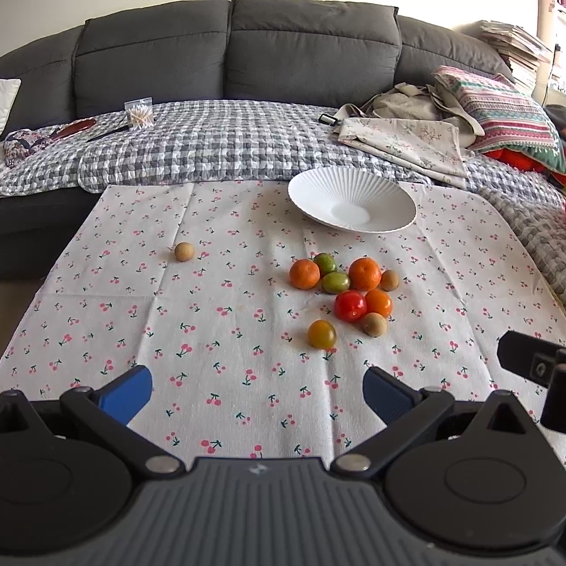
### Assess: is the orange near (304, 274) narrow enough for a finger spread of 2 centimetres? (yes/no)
No.

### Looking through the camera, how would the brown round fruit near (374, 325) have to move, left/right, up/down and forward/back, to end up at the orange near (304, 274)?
Left: 7.2 centimetres; up: 5.8 centimetres; forward: 4.7 centimetres.

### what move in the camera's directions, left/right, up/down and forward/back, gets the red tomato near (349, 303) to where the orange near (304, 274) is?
Left: 4.7 centimetres; up: 3.4 centimetres; forward: 3.5 centimetres.

